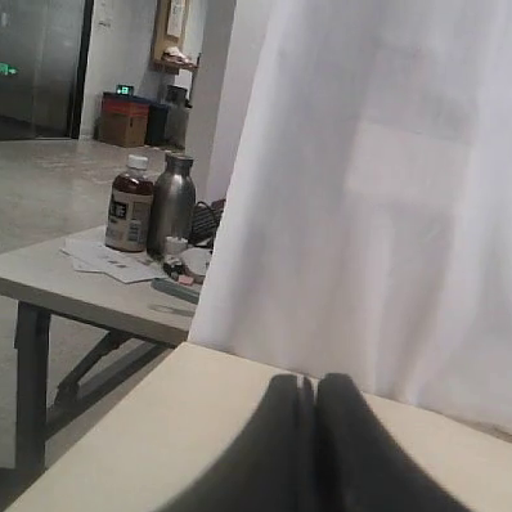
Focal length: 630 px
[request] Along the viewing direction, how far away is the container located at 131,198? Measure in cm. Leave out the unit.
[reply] 102.5
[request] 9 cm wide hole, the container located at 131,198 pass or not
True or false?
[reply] True.
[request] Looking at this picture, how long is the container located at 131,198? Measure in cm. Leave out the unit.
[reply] 15.5
